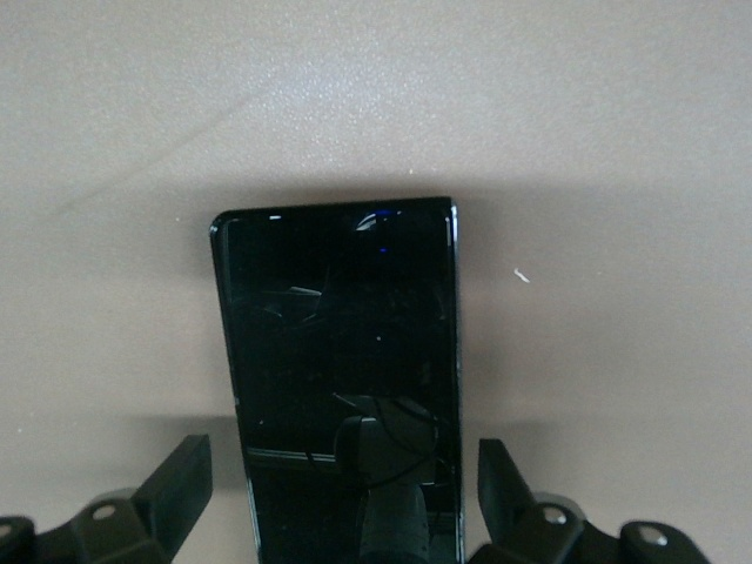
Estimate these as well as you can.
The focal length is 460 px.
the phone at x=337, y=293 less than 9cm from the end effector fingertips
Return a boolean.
true
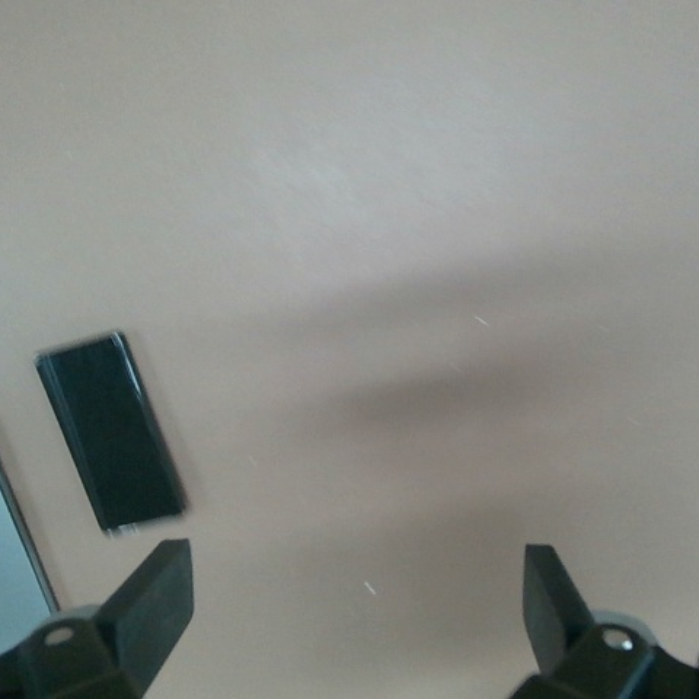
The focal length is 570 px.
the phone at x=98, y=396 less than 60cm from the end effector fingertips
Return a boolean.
true
